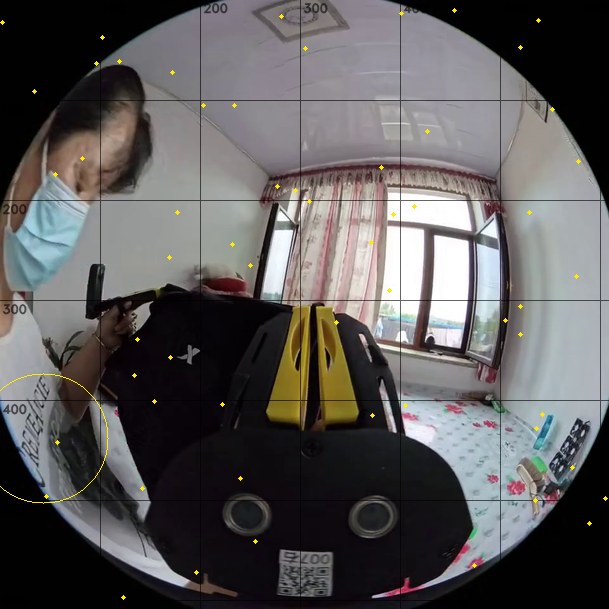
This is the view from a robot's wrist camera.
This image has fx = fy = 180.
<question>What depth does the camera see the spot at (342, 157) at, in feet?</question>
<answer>6.6 feet from the camera.</answer>
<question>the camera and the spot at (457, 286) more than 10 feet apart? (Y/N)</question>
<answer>N</answer>
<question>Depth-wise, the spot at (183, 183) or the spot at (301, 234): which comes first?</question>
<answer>The spot at (183, 183) is in front.</answer>
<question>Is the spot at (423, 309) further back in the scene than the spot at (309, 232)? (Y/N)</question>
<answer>N</answer>
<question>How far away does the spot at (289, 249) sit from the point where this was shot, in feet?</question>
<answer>Maybe 9.9 feet.</answer>
